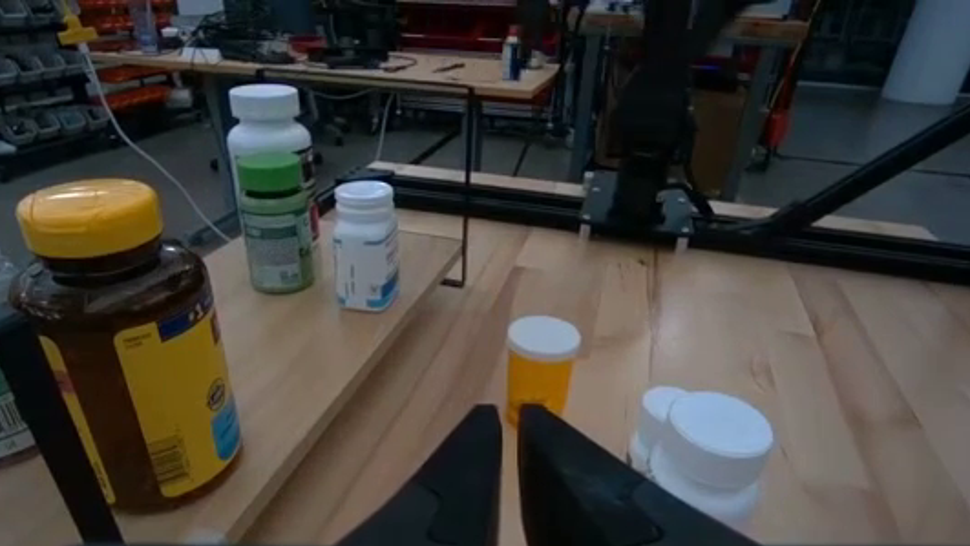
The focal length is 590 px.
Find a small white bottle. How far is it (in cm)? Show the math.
Pixel: (368, 220)
Edge pixels: (362, 181), (368, 309)
Apparent size = √((368 − 362)² + (309 − 181)²) = 128 px
Actual size ≈ 8.9 cm
Distance = focal length × actual size ÷ apparent size = 590 × 8.9 ÷ 128 = 41.0 cm
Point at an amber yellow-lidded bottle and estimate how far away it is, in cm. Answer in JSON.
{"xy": [112, 293], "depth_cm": 21.9}
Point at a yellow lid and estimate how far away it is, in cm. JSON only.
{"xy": [86, 218], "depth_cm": 20.8}
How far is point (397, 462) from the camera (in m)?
0.36
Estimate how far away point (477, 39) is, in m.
2.73
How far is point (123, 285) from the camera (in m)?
0.22
